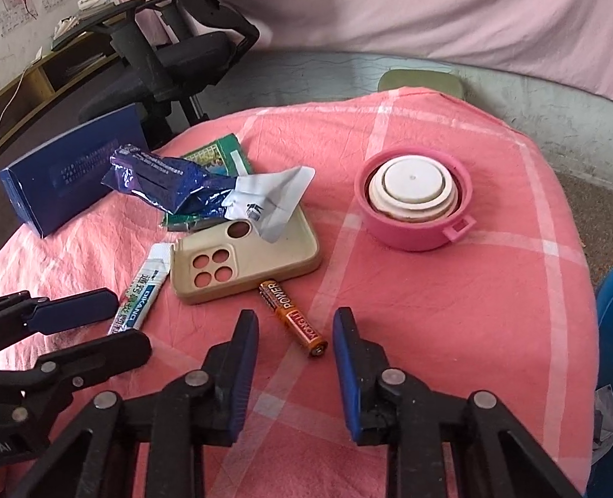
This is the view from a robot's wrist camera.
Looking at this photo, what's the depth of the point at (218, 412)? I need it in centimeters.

The point at (218, 412) appears at a camera distance of 6.7 cm.

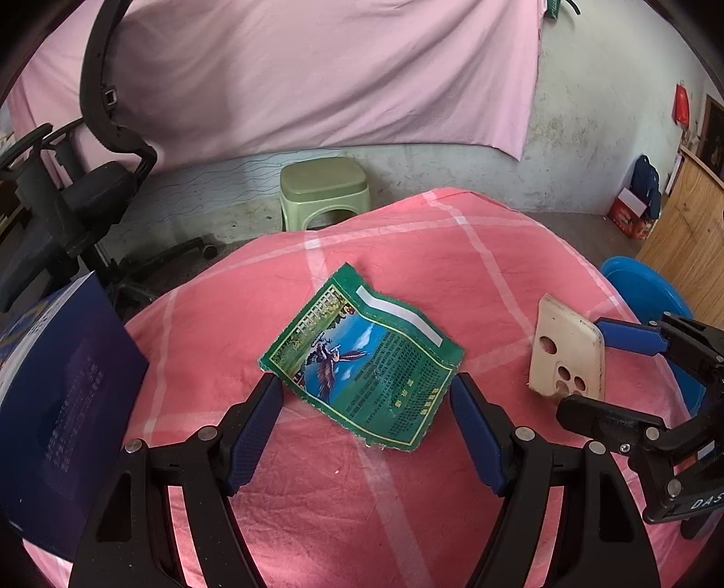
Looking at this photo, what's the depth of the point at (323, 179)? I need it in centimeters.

The point at (323, 179) appears at a camera distance of 66.3 cm.

